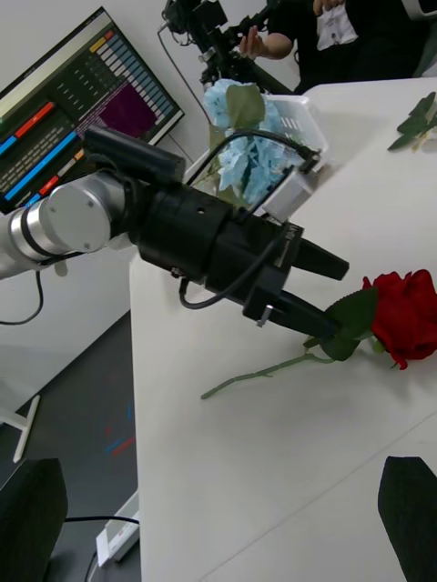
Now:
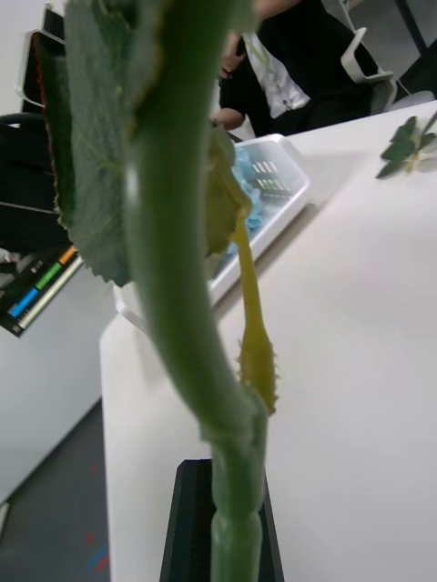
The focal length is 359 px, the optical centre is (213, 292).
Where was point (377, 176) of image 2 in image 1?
[389, 148]
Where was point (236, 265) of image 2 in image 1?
hidden
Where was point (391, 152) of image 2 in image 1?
[406, 126]
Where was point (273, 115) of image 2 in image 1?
[319, 48]
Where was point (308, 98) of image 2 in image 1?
[356, 35]
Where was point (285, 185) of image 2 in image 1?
[307, 144]
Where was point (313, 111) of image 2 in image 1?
[360, 49]
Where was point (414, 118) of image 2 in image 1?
[434, 94]
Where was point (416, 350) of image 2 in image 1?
hidden
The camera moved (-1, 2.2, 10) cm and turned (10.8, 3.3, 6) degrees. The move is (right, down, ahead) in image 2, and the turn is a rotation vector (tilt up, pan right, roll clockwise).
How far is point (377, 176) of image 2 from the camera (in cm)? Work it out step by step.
Same point in image 1: (389, 148)
Lens distortion: small
Corrected for the turn = (389, 148) rotated by (-10.8, -3.3, -6) degrees = (344, 209)
Parallax in x = 344 − 377 = -33 px
Pixels from centre = 344 − 213 = 131 px
Depth = (focal length × move right − pixels from centre × move ahead) / parallax = (359 × (-1) − 131 × 10) / (-33) = (-359 − 1310) / (-33) = -1669 / (-33) = 50.6 cm
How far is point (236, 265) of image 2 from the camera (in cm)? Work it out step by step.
Same point in image 1: hidden, so can't triangulate
Estimated depth ≈ 54.9 cm
